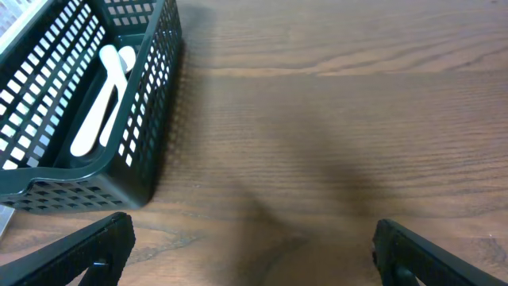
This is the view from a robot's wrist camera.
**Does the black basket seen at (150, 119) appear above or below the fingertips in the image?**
Above

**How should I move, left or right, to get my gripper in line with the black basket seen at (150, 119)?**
Left!

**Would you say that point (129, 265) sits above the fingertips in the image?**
No

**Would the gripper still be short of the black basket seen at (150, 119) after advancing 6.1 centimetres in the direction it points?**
yes

